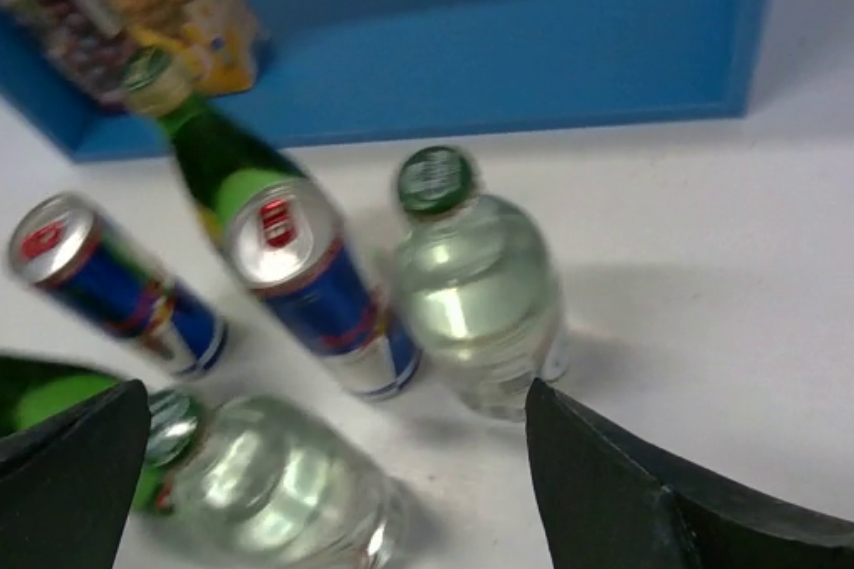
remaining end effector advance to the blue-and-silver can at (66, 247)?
14.2cm.

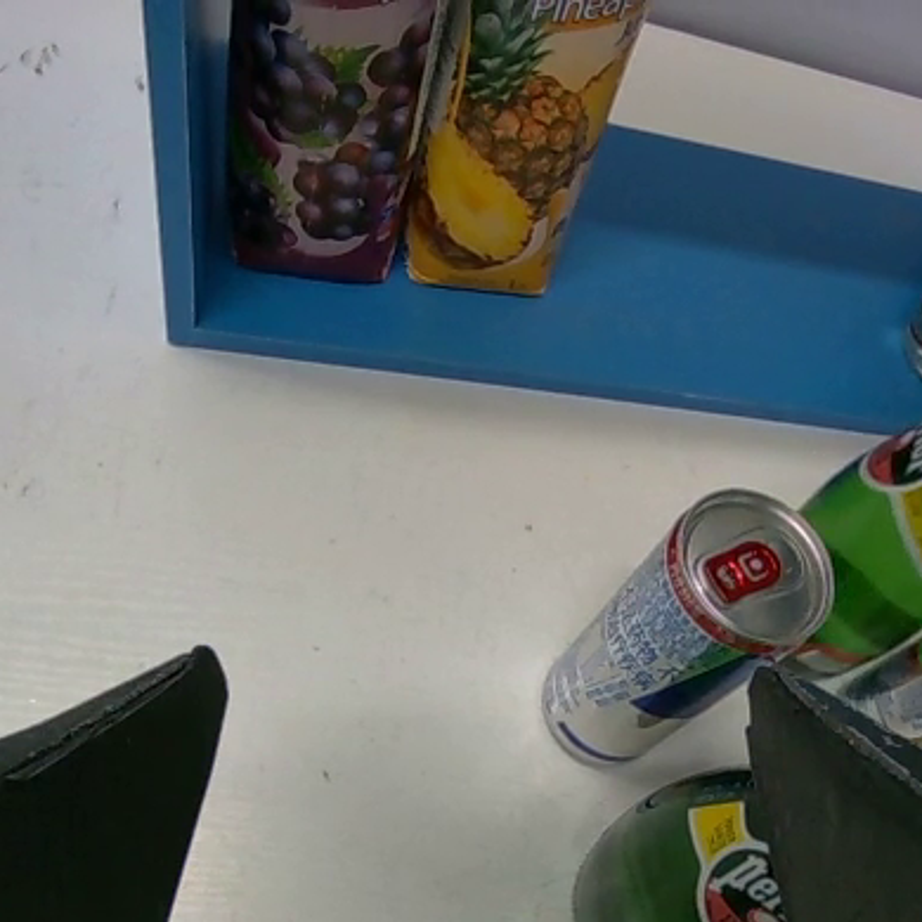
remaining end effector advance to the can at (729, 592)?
8.6cm.

